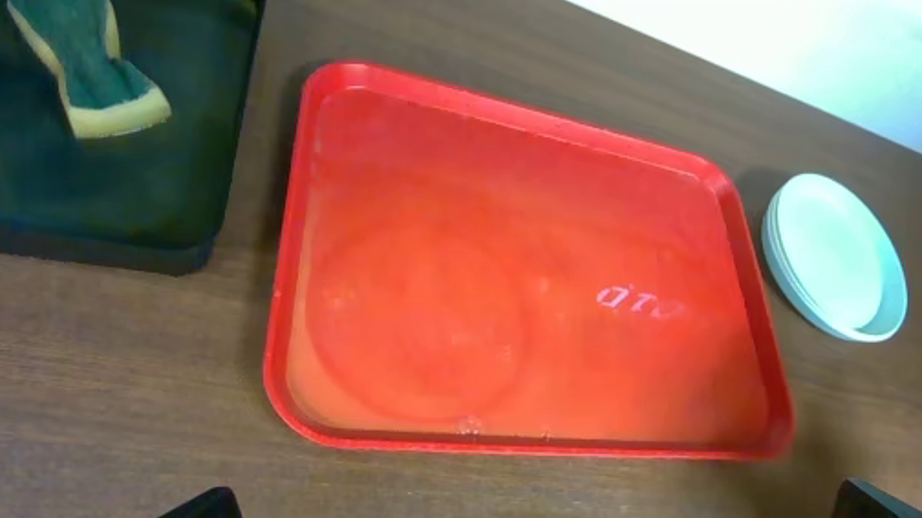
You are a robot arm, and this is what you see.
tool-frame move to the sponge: 25.6 centimeters to the left, 2.6 centimeters up, 29.8 centimeters forward
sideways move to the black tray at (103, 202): 26.0 centimeters to the left
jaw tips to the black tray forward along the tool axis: 27.0 centimeters
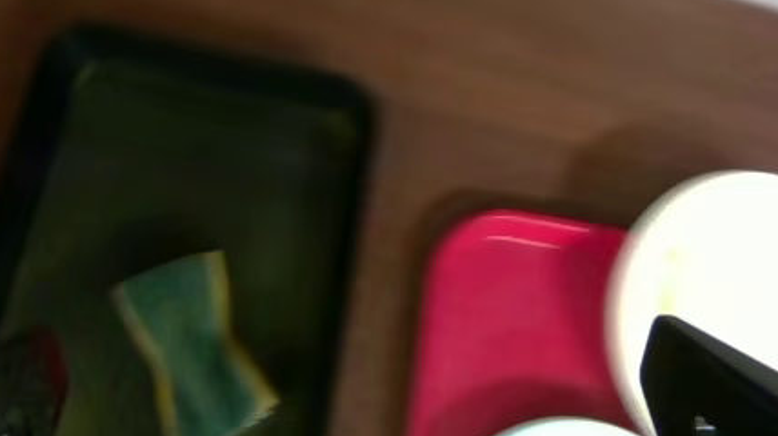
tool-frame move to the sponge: 7.1 centimeters to the left, 17.6 centimeters down, 14.1 centimeters forward
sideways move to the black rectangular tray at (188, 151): 10.1 centimeters to the left
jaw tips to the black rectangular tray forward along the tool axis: 24.4 centimeters
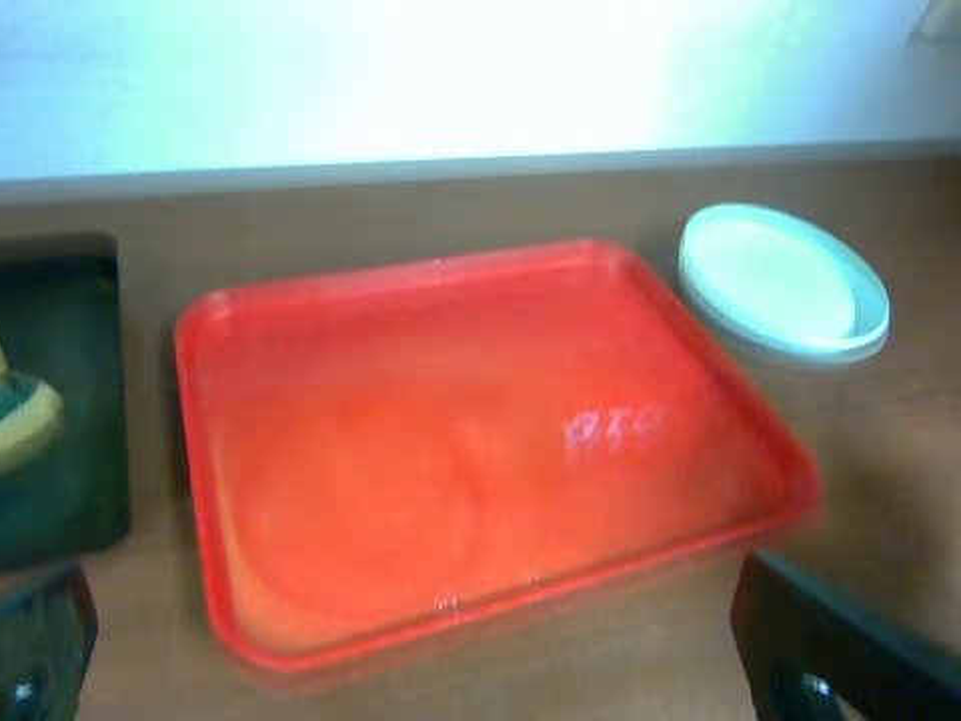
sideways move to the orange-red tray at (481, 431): 4.5 centimeters to the right
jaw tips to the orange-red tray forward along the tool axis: 32.0 centimeters
